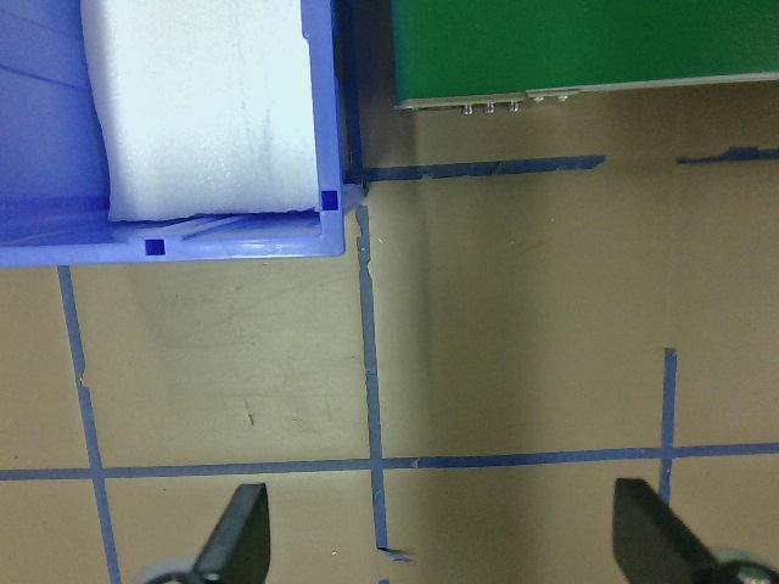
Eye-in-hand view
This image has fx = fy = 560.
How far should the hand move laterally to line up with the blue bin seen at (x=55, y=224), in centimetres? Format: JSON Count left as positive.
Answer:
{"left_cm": 22.7}
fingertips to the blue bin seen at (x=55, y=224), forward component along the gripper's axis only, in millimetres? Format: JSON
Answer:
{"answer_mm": 203}
